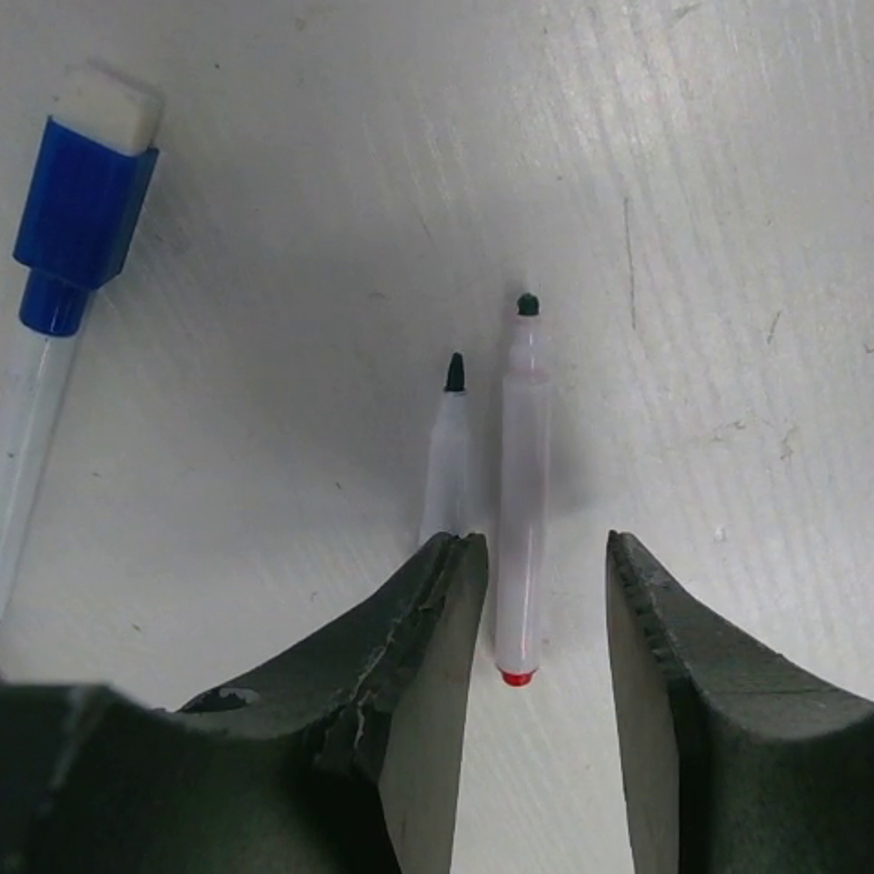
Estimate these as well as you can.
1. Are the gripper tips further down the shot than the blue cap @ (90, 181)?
yes
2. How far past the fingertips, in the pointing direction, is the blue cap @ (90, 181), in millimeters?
23
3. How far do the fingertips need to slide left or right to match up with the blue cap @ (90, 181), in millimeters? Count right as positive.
-67
